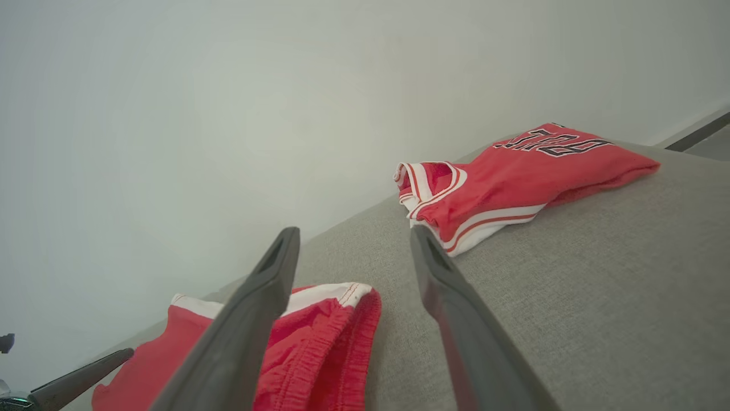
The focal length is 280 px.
What's the range from the camera to the spot at (x=636, y=75)?
Approx. 59.6 centimetres

What's the range from the camera to the spot at (x=386, y=300)?
Approx. 25.3 centimetres

What's the range from the camera to the spot at (x=57, y=145)?
Approx. 51.7 centimetres

What's the range from the camera to the spot at (x=527, y=73)?
Approx. 57.8 centimetres

